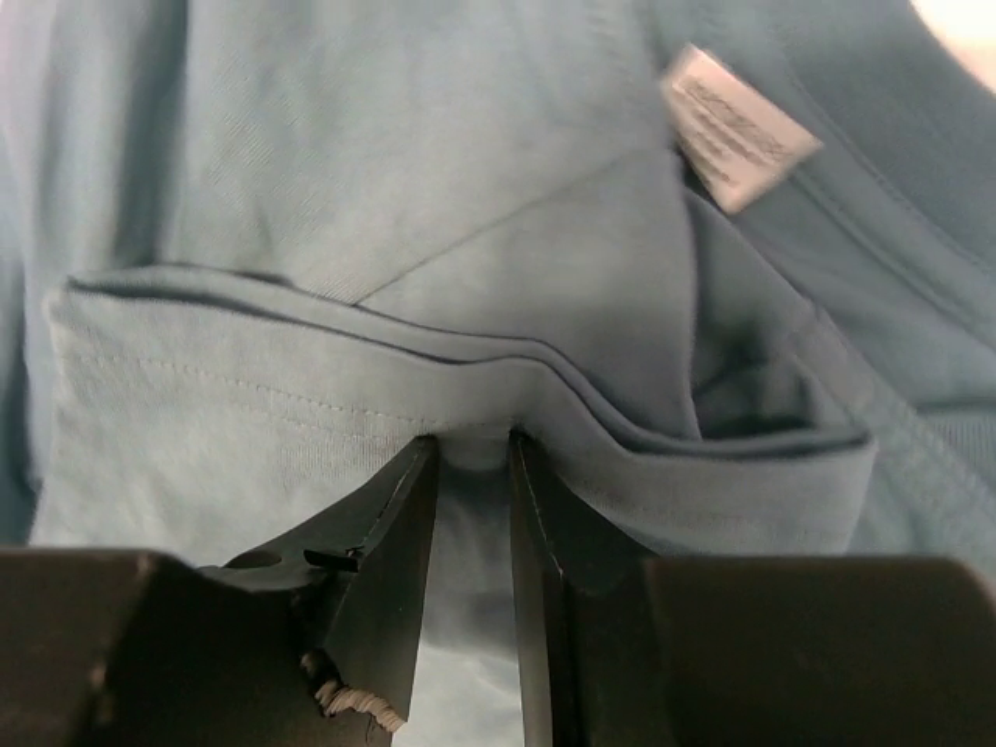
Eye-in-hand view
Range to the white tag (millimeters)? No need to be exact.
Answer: 108 millimetres
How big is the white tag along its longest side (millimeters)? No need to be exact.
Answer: 29 millimetres
